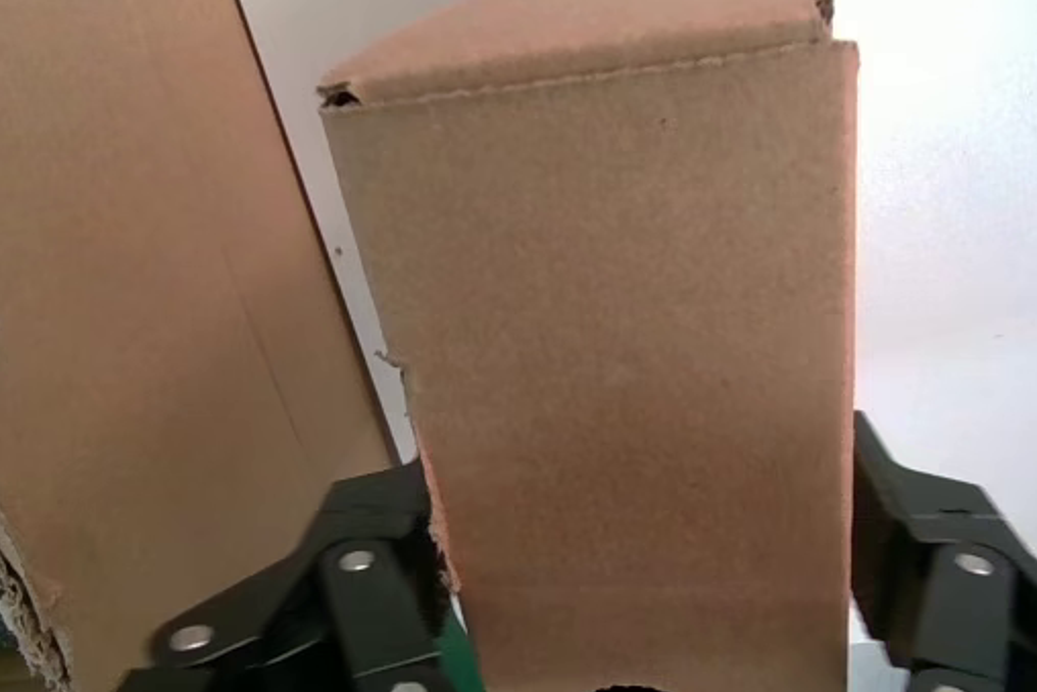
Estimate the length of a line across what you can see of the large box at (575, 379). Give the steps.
Physical size ≈ 5.3 cm
Endpoints: (405, 379), (850, 379)
Size in pixels = 850 − 405 = 445 px
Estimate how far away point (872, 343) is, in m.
0.38
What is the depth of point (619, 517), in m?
0.12
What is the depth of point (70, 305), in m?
0.21
